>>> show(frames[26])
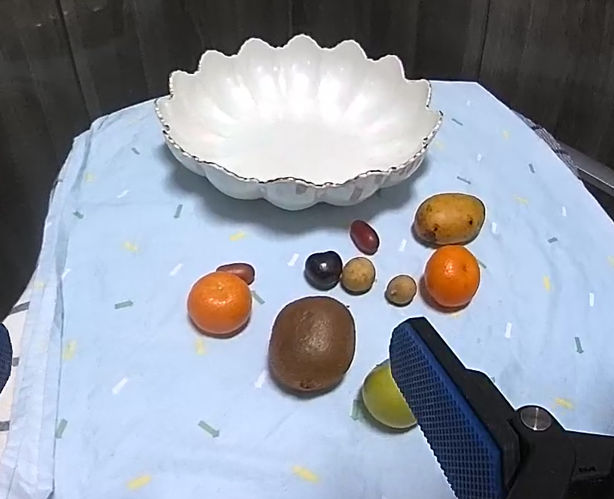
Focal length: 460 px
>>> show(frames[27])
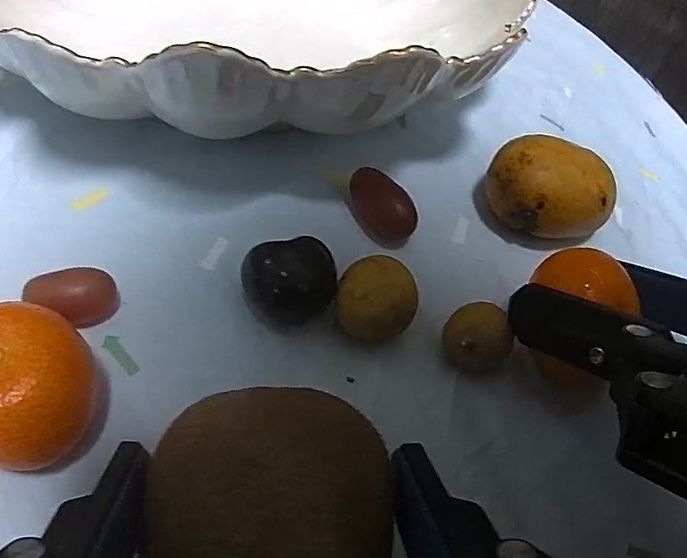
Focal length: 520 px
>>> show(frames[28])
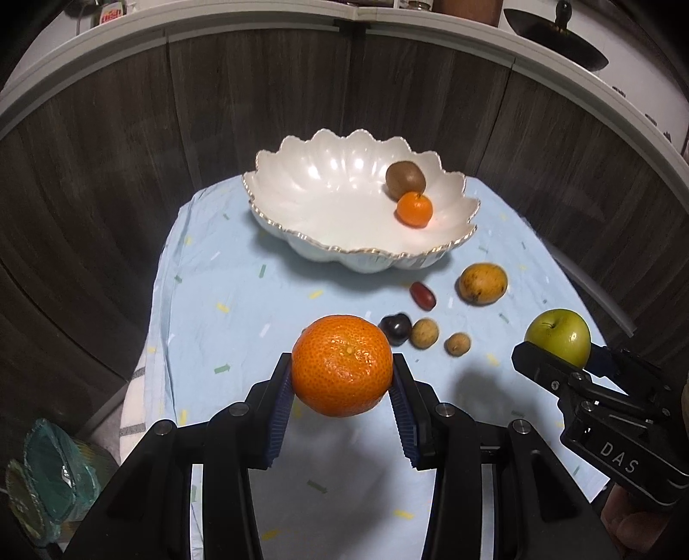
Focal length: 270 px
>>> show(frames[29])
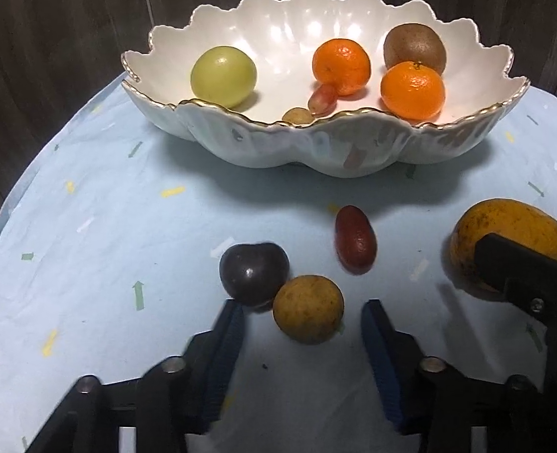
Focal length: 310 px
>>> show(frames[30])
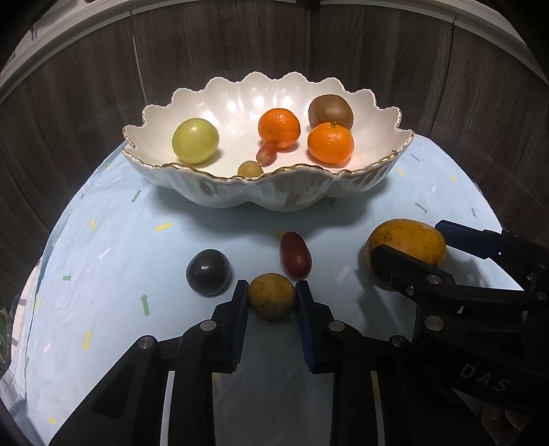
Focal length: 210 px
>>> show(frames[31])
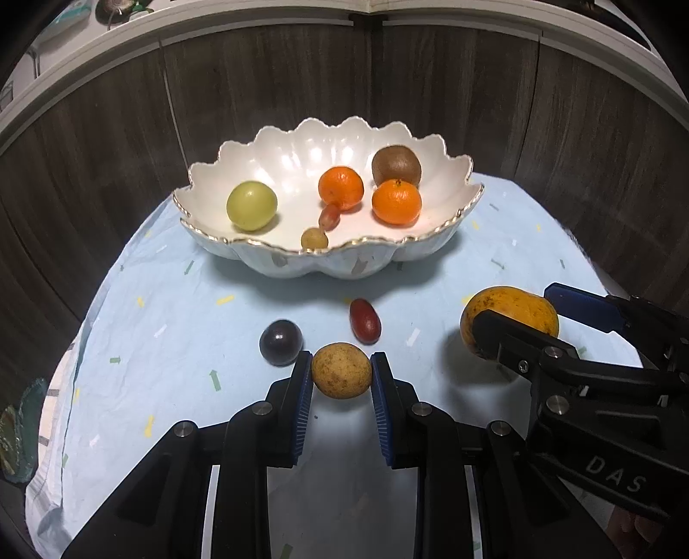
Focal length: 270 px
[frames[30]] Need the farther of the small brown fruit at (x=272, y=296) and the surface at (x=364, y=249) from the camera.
surface at (x=364, y=249)
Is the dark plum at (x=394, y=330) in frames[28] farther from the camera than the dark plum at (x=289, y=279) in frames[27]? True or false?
True.
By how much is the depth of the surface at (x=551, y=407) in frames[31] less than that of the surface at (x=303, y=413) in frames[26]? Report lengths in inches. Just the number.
9.6
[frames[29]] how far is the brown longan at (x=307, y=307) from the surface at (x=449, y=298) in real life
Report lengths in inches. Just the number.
2.7
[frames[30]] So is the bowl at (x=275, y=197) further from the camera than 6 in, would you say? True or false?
False.
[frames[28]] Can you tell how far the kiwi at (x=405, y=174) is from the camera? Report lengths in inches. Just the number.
12.9
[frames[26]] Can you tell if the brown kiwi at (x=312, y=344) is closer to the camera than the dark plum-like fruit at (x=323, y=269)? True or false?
True.
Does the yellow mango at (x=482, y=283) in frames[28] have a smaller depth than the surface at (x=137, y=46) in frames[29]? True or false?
True.
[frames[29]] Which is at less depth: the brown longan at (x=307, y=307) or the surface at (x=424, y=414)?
surface at (x=424, y=414)
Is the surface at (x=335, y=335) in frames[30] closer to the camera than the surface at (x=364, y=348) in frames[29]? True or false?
True.
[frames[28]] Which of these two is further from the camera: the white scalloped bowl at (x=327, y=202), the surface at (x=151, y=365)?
white scalloped bowl at (x=327, y=202)
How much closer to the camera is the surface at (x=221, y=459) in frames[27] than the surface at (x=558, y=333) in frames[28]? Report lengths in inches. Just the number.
1.1
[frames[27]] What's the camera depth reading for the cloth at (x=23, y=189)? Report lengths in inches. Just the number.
6.8
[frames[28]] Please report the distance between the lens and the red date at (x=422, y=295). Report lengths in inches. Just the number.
10.2
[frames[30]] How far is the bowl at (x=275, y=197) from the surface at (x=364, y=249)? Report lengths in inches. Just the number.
3.2
